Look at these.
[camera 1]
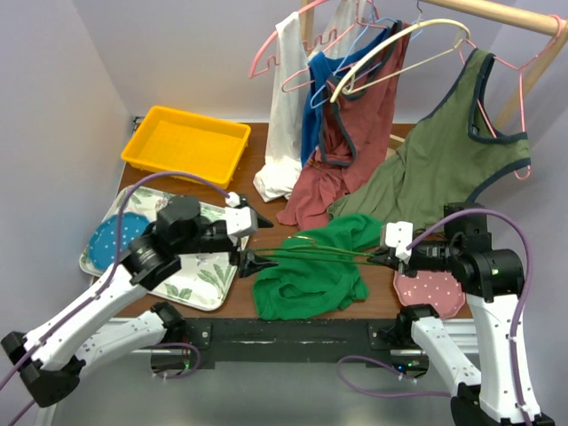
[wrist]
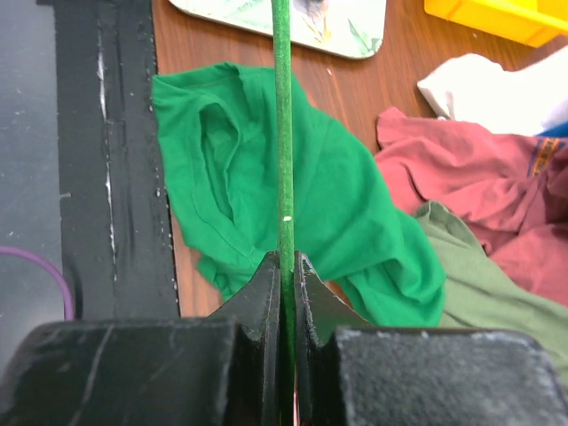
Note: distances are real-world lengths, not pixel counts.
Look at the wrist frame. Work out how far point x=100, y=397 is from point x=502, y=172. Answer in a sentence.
The direct distance between point x=100, y=397 and point x=502, y=172 works out to 48.6 centimeters.
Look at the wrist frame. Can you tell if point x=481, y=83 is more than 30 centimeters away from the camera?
yes
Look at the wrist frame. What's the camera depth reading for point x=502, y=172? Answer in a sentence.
Point x=502, y=172 appears at a camera distance of 42.4 centimeters.
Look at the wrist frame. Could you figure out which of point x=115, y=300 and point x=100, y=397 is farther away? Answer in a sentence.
Of the two, point x=115, y=300 and point x=100, y=397, the farther is point x=115, y=300.
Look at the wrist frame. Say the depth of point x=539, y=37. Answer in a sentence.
The distance between the lens and point x=539, y=37 is 55.8 centimeters.
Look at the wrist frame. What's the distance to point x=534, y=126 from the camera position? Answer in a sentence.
Measured from the camera, point x=534, y=126 is 45.7 centimeters away.
